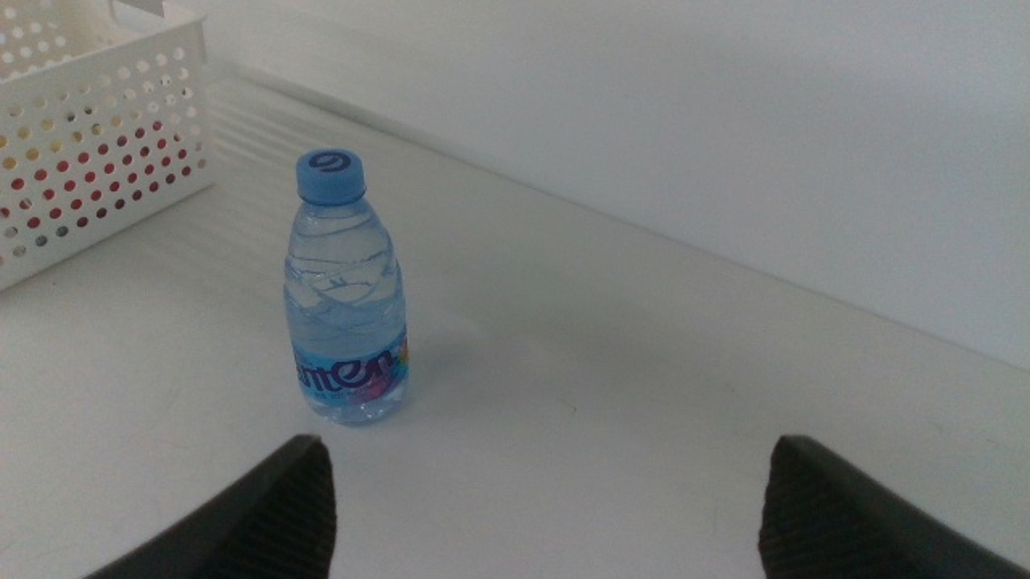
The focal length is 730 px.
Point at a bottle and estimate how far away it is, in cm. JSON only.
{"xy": [343, 290], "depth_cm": 37.6}
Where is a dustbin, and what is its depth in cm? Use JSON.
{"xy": [89, 137], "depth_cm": 50.5}
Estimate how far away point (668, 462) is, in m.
0.426
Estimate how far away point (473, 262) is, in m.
0.561
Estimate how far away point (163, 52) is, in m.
0.528
